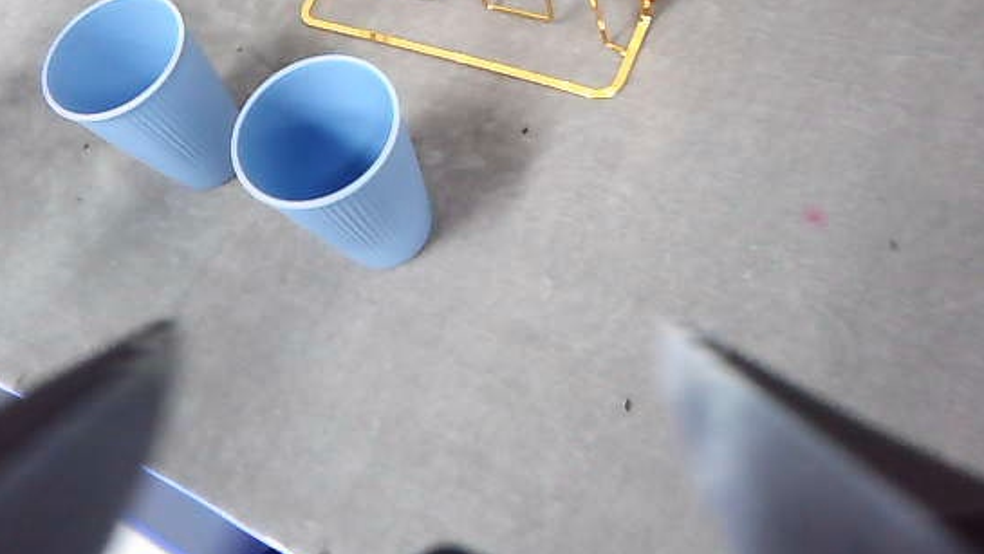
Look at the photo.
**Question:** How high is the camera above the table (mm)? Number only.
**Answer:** 403

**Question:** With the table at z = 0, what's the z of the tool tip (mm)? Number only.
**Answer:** 283

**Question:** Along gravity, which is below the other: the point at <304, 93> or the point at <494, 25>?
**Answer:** point at <494, 25>

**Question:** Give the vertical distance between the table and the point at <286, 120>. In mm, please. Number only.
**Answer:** 78

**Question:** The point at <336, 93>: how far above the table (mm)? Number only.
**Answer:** 79

